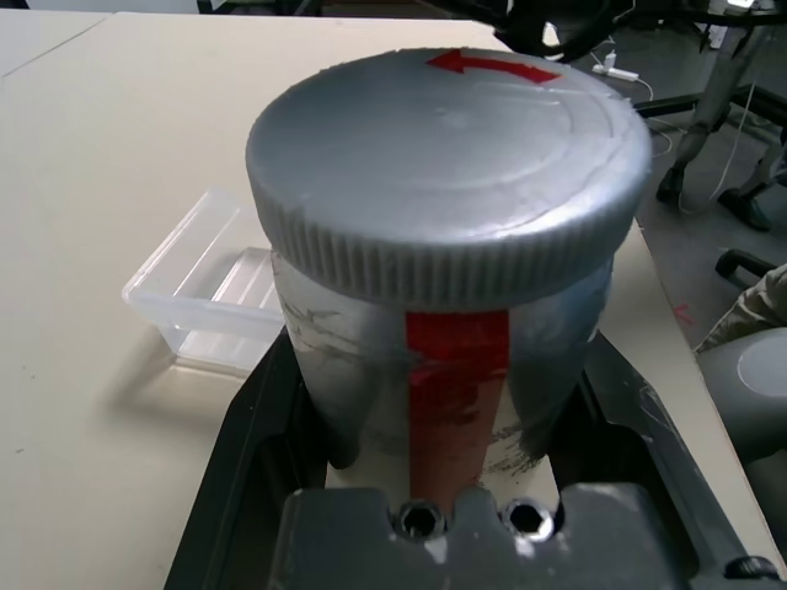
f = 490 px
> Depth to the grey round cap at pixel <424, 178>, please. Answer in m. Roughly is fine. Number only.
0.06
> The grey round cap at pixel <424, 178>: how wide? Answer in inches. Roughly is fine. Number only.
2
